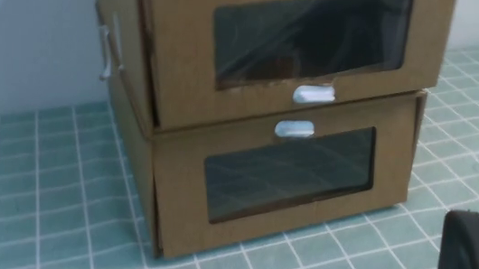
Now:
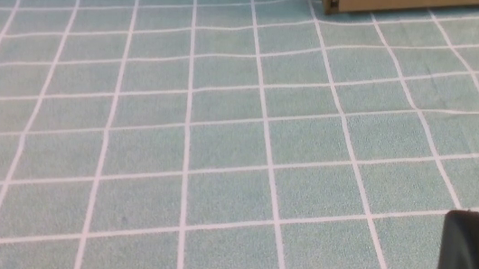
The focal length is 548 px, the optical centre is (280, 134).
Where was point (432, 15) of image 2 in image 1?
[241, 246]
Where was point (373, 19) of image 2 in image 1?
[195, 258]
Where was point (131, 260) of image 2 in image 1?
out of view
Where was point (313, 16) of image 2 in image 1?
[144, 264]
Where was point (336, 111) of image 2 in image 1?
out of view
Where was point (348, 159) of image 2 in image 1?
out of view
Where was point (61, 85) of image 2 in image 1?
out of view
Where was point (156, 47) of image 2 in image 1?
out of view
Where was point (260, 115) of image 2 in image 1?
out of view
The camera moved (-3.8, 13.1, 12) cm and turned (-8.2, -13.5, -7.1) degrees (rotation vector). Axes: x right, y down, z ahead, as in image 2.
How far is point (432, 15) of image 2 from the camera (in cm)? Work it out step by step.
Same point in image 1: (241, 246)
Lens distortion: small
Corrected for the turn = (241, 246) rotated by (8.2, 13.5, 7.1) degrees = (362, 169)
Parallax in y = 169 - 15 = 154 px
Pixels from centre = 169 - 134 = 35 px
Depth = (focal length × move down - pixels from centre × move ahead) / parallax = (548 × 13.1 - 35 × 12) / 154 = (7178.8 - 420) / 154 = 6758.8 / 154 = 43.9 cm
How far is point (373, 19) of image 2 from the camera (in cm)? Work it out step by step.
Same point in image 1: (195, 258)
Lens distortion: small
Corrected for the turn = (195, 258) rotated by (8.2, 13.5, 7.1) degrees = (316, 173)
Parallax in y = 173 - 19 = 154 px
Pixels from centre = 173 - 134 = 39 px
Depth = (focal length × move down - pixels from centre × move ahead) / parallax = (548 × 13.1 - 39 × 12) / 154 = (7178.8 - 468) / 154 = 6710.8 / 154 = 43.6 cm
